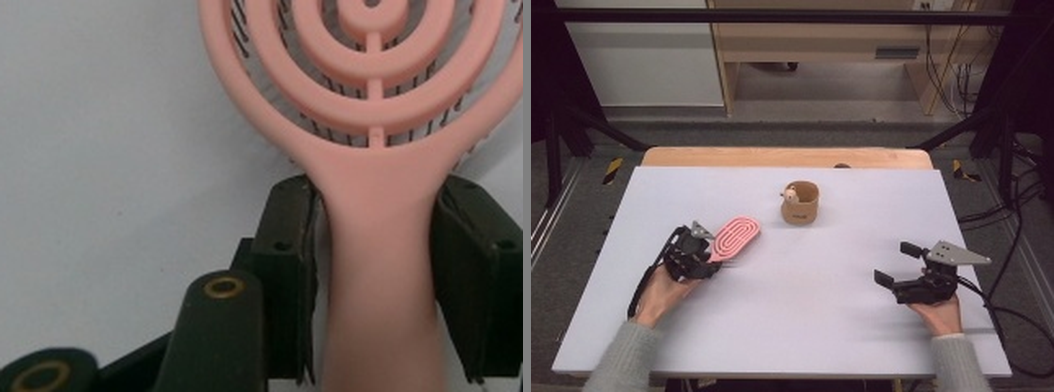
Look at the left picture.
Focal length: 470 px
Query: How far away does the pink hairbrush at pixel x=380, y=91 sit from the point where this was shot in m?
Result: 0.081
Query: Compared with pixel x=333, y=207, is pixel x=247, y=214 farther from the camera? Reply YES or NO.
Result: YES
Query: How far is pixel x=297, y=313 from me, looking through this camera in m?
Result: 0.071
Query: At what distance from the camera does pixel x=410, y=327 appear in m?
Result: 0.078
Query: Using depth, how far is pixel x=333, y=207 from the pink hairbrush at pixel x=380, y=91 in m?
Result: 0.022
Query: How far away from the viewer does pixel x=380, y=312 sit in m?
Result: 0.079
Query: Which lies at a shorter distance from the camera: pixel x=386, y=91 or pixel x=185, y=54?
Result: pixel x=386, y=91
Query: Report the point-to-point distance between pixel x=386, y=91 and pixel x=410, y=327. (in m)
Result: 0.043
